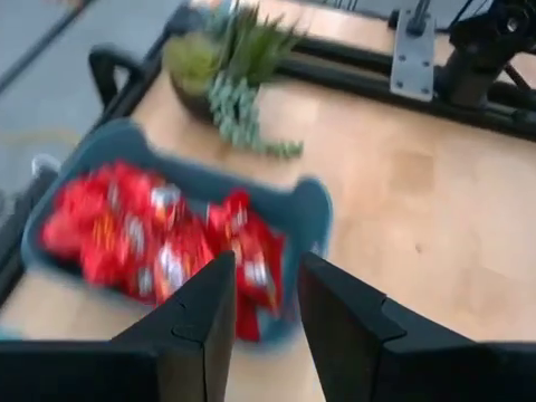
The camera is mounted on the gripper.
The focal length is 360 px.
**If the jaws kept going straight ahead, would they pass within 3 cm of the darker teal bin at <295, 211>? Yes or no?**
no

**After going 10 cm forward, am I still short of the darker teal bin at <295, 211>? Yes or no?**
yes

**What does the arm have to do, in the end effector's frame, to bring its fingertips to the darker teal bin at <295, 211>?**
3.7 cm right; 5.7 cm down; 19.4 cm forward

